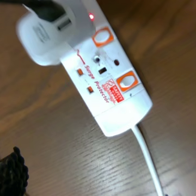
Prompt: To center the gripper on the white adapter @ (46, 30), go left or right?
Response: To line up with the white adapter @ (46, 30), the gripper must shift left.

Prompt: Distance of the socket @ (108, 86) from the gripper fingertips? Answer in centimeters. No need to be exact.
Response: From the end effector fingertips to the socket @ (108, 86) it is 11 cm.

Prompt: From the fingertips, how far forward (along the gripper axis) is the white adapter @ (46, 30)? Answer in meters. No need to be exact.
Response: The approach-axis offset between the TCP and the white adapter @ (46, 30) is 0.09 m.

